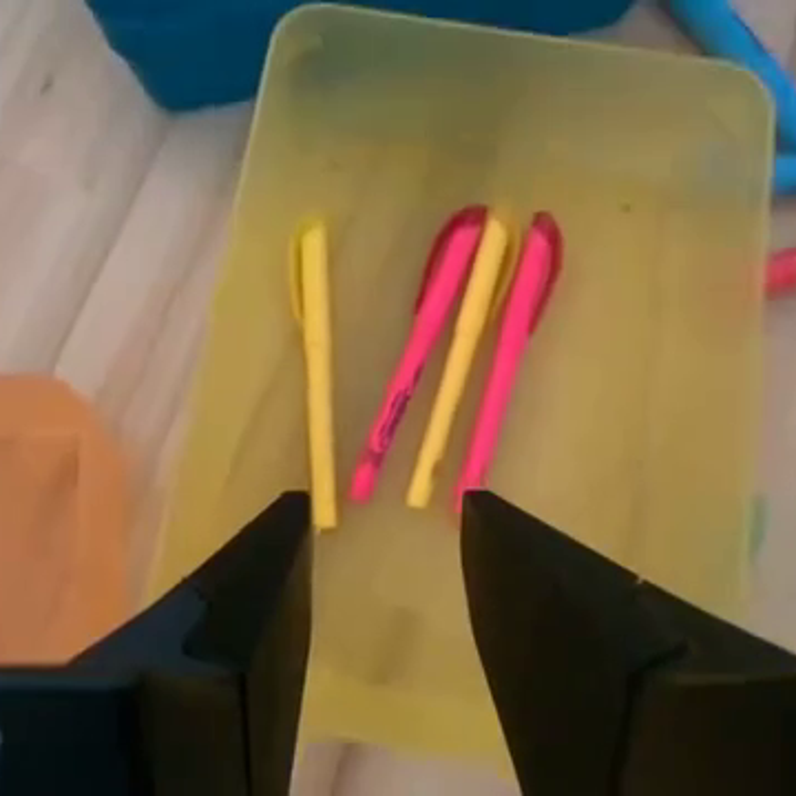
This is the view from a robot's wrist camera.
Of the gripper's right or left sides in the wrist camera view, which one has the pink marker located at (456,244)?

Right

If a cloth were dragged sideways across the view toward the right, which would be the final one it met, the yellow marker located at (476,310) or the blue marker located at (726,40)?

The blue marker

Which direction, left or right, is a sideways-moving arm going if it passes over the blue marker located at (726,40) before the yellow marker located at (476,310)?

Left

